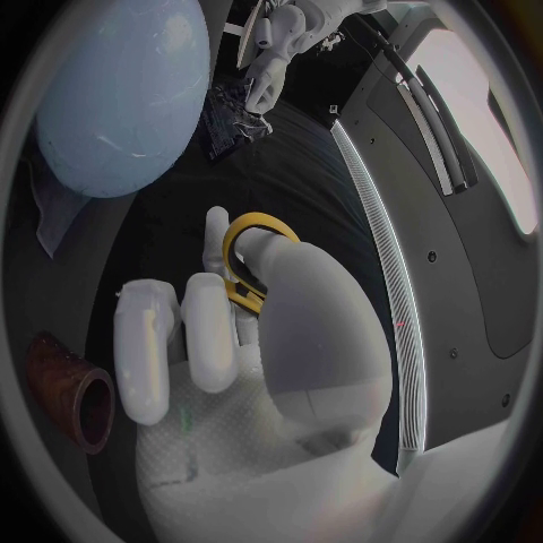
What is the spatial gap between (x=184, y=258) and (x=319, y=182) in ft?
4.043

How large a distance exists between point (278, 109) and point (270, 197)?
5.196ft

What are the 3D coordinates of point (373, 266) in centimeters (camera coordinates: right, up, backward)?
(99.8, 3.1, -122.7)

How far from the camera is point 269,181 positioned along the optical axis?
948mm

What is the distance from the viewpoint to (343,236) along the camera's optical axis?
3.721ft

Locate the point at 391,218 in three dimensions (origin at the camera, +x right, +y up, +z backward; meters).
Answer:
(1.252, 0.416, -1.199)

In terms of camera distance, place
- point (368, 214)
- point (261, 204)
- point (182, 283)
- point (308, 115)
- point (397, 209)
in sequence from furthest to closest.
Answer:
1. point (308, 115)
2. point (368, 214)
3. point (397, 209)
4. point (261, 204)
5. point (182, 283)

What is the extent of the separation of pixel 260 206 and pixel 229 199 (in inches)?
7.14

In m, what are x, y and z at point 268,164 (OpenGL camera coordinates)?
(0.010, 0.619, -1.014)

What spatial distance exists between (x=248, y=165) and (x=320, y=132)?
1.864m

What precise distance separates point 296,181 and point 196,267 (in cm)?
91.6

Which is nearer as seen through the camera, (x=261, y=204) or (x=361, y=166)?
(x=261, y=204)

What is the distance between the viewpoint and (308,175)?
47.88 inches

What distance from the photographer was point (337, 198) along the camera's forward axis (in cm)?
132.4

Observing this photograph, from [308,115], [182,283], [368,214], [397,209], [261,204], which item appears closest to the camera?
[182,283]

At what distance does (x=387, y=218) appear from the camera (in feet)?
4.073

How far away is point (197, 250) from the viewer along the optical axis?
1.945ft

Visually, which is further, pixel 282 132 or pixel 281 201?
pixel 282 132

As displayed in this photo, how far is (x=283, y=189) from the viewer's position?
0.981 metres

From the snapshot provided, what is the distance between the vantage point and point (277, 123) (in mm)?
1393

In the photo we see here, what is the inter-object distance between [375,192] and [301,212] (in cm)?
115.7

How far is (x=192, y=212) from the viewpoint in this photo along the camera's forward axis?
63.7 centimetres

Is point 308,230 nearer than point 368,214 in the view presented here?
Yes
